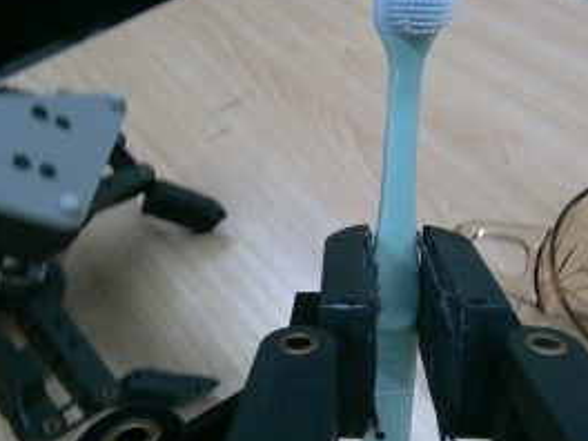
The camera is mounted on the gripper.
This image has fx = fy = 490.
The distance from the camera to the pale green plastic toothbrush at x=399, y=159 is 10 centimetres.
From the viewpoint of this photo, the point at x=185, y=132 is 34 centimetres away.
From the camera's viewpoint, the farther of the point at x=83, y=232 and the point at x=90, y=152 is the point at x=83, y=232.
